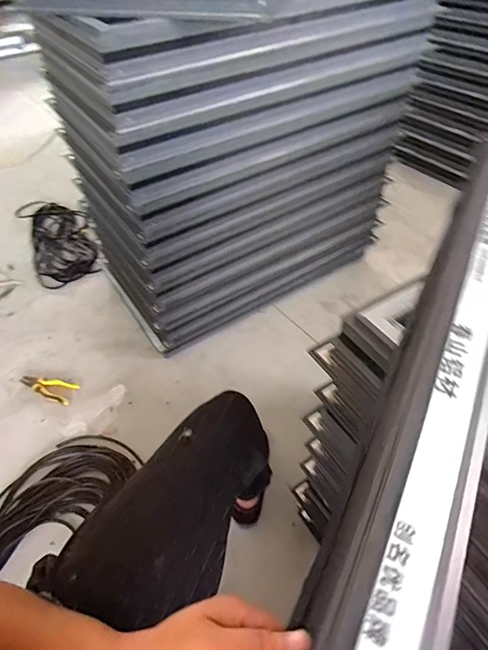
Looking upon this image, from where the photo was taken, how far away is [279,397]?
1.33 metres

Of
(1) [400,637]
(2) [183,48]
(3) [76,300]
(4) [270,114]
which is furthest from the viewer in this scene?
(3) [76,300]

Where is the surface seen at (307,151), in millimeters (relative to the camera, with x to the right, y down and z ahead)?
(175, -479, 1121)

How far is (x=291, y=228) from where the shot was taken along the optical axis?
1.27 metres

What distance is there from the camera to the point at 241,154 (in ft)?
3.23

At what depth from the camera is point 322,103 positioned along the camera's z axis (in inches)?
41.50

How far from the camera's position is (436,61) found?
112.7cm

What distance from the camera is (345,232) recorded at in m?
1.45

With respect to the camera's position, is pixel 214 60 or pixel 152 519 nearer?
pixel 152 519

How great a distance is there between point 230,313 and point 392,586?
3.729 ft

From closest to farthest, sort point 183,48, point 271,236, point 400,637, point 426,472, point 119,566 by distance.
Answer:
point 400,637 < point 426,472 < point 119,566 < point 183,48 < point 271,236

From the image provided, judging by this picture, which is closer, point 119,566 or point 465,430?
point 465,430

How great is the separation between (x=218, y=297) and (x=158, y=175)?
0.46 meters

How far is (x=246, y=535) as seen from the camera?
0.89 metres

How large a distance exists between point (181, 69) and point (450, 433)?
815mm

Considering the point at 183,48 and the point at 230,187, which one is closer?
the point at 183,48

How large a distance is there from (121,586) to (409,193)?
5.427 feet

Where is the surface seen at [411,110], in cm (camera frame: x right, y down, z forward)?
(50.2, -64.4, 121.6)

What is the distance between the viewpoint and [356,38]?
1016 mm

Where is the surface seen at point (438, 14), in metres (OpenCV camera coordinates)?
(0.501, -0.799, 1.045)

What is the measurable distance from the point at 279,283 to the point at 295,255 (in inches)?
4.33

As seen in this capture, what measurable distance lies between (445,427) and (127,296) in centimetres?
119.3

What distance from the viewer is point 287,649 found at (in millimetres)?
239
